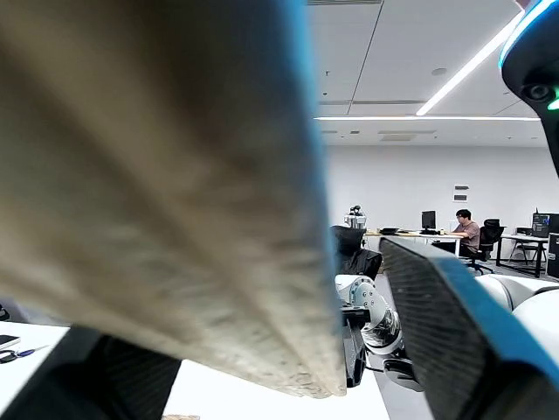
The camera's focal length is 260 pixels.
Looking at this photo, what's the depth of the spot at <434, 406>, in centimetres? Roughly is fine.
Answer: Estimated at 7 cm.
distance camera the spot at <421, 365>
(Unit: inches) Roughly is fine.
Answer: Estimated at 3 in.
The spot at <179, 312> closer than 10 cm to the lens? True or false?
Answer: True
